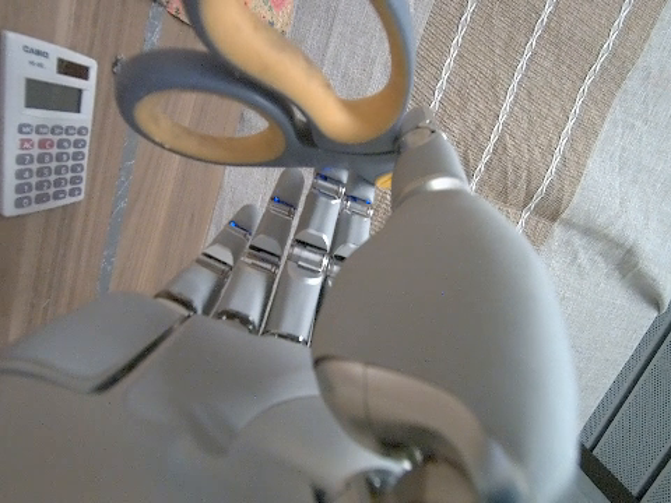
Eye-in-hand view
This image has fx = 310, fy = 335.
Q1. State how much farther from the camera the spot at (565, 80) is than the scissors @ (283, 84). Tell me briefly.
A1. Roughly 0.415 meters.

